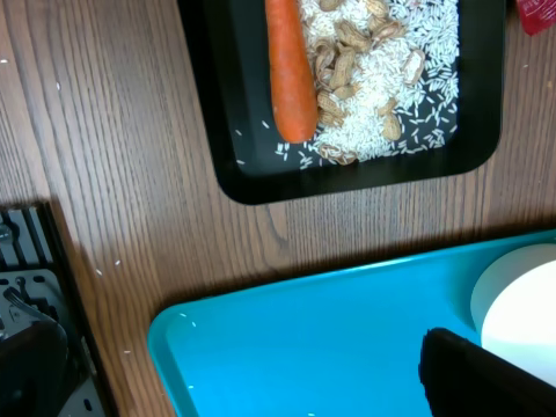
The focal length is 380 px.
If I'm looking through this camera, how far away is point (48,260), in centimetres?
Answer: 30.7 cm.
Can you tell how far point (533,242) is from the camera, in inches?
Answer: 12.4 in.
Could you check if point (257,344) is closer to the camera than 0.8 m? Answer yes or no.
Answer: Yes.
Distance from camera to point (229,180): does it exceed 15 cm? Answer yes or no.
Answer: Yes.
